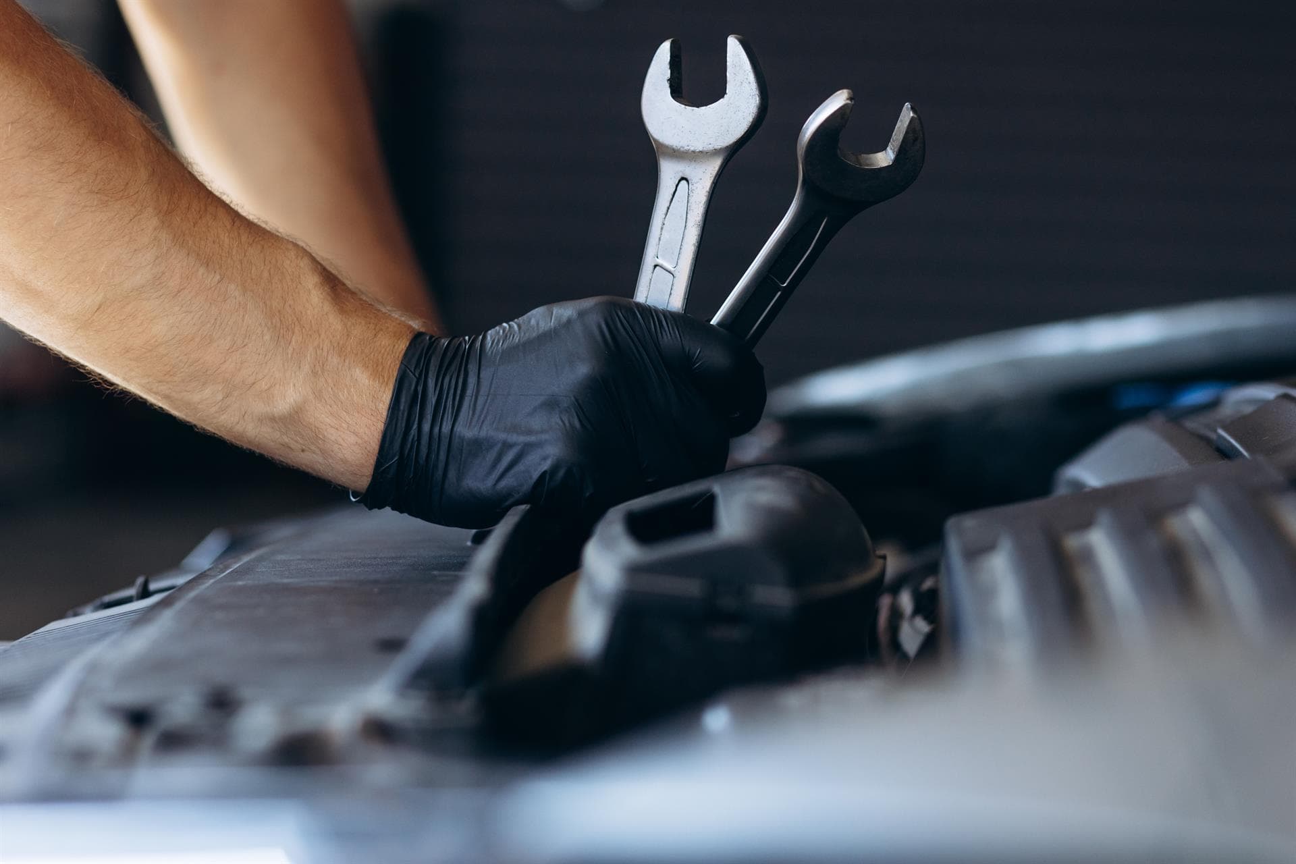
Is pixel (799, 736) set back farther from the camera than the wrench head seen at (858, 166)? no
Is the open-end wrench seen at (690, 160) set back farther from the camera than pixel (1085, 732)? yes
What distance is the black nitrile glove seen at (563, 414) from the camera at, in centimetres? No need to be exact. 61 cm
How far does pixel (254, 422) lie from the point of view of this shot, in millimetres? 654 mm
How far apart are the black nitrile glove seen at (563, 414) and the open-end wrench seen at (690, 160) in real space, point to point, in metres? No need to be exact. 0.12 m
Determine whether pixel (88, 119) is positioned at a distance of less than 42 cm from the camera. no
